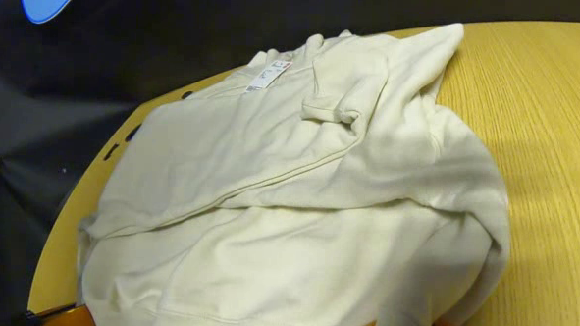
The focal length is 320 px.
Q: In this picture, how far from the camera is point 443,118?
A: Approximately 8.2 inches
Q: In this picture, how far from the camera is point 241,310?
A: Approximately 6.6 inches
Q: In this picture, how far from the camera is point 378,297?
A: Approximately 5.6 inches
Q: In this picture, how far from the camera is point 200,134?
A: Approximately 14.7 inches
